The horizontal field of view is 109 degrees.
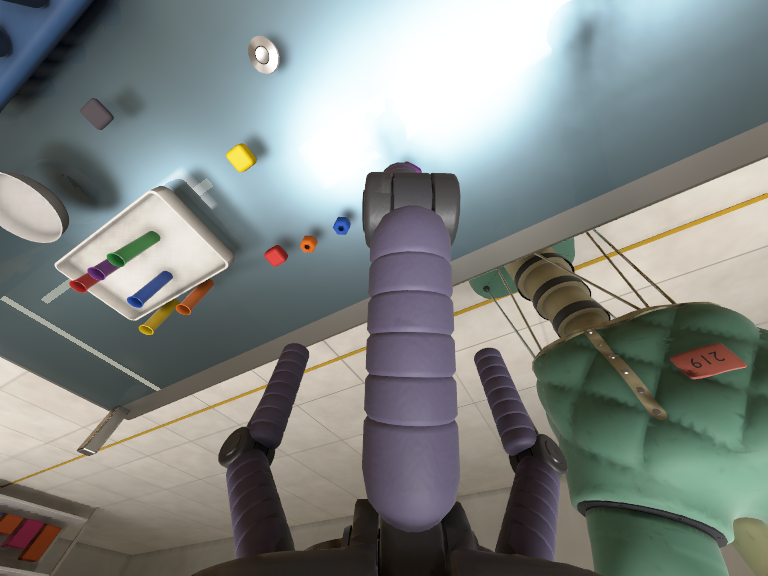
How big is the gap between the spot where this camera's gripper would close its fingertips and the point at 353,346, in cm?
164.7

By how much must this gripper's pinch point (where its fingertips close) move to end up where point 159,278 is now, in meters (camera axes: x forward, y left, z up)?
(0.264, 0.325, 0.024)

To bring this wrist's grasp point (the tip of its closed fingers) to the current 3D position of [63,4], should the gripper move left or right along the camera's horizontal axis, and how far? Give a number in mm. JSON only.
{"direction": "left", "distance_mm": 279}

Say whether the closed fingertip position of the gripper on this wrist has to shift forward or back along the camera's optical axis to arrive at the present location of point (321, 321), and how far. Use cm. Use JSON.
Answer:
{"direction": "forward", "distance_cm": 37.1}

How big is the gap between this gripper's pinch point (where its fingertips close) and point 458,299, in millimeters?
1432

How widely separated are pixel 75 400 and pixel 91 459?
1.118 meters

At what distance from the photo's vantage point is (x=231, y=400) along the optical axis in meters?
2.072

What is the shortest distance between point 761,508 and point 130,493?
193.20 inches

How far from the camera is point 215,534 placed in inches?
161.82

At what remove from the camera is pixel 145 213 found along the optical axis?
0.360m

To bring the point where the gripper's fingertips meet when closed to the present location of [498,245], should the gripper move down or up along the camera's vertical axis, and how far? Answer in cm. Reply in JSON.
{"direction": "up", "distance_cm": 7.3}

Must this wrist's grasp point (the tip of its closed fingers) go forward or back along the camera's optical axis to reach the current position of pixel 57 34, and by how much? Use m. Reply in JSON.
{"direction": "forward", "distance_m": 0.122}

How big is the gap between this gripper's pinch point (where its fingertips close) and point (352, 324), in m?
0.384

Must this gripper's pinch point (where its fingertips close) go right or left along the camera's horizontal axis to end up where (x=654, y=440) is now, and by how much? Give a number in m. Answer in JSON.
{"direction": "right", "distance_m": 0.365}

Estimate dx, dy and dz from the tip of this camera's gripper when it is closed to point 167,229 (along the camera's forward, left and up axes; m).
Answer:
(0.242, 0.296, 0.089)

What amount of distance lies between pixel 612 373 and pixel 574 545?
3.215 meters

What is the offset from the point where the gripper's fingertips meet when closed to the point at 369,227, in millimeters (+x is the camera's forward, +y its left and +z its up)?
(-84, 7, 20)

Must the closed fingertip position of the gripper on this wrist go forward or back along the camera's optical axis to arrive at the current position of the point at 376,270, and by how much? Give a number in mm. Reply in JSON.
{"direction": "back", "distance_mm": 87}

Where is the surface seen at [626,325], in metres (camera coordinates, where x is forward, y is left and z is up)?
(0.502, -0.440, -0.068)

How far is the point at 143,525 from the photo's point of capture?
389.0 centimetres
